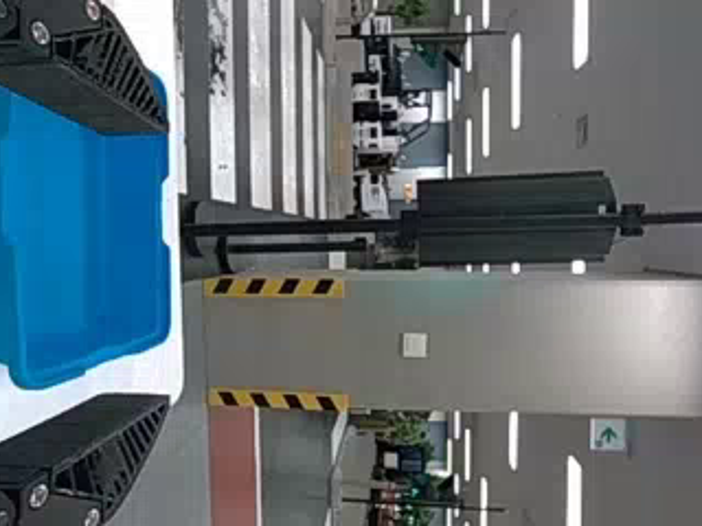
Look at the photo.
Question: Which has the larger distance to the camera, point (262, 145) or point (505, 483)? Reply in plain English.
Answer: Point (505, 483) is further.

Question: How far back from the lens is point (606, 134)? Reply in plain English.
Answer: Close to 3.80 meters.

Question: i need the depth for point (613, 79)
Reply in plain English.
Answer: I'd estimate 3.68 meters.

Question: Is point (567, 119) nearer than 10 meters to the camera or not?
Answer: yes

